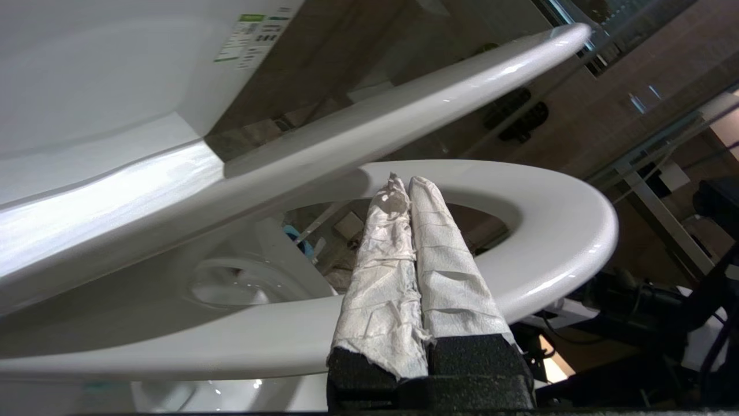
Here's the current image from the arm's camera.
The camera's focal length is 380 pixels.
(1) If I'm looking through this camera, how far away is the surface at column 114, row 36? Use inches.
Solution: ~11.7 inches.
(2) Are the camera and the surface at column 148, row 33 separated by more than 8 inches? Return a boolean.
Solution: True
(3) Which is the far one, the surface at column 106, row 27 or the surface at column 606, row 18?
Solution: The surface at column 606, row 18.
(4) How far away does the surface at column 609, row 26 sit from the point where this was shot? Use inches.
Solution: ~53.7 inches.
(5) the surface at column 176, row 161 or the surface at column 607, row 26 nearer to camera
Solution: The surface at column 176, row 161.
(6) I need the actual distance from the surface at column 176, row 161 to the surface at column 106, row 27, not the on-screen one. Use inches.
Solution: ~10.3 inches.
